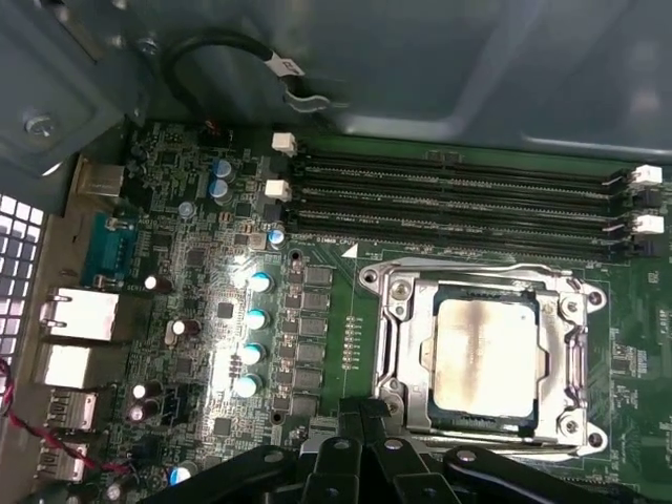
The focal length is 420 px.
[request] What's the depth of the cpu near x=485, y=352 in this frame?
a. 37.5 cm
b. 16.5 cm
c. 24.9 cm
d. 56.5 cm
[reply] b
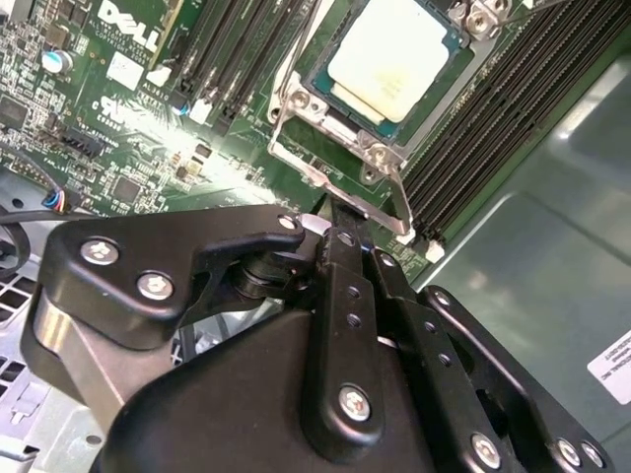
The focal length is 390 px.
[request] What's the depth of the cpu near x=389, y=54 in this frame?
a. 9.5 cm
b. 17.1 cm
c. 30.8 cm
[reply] b
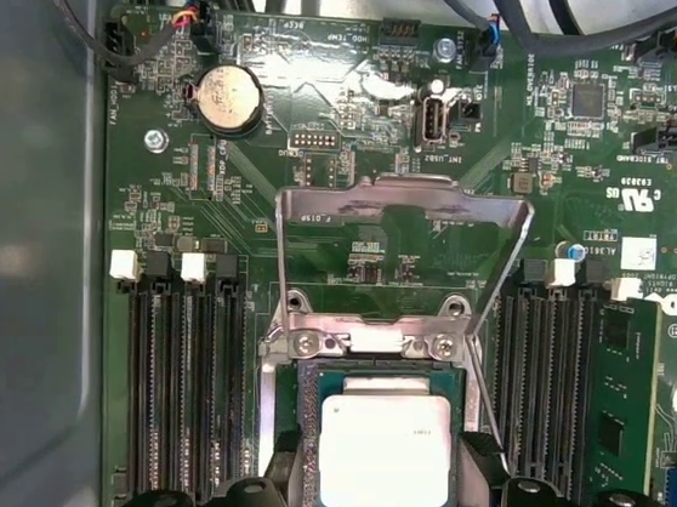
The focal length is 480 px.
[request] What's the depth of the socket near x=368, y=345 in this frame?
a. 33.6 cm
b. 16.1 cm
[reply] b
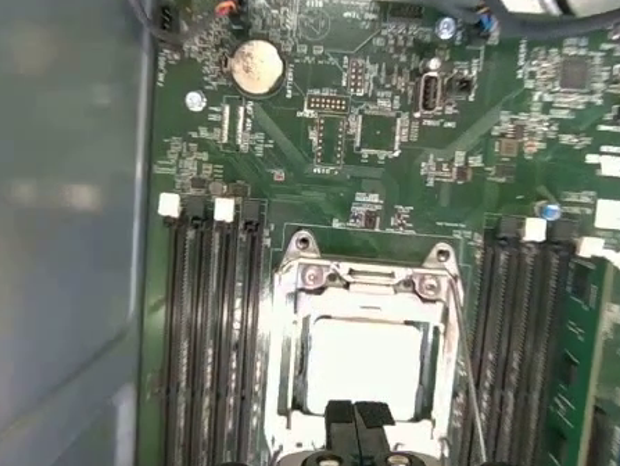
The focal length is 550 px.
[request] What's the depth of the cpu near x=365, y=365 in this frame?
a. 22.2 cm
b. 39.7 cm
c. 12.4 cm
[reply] a
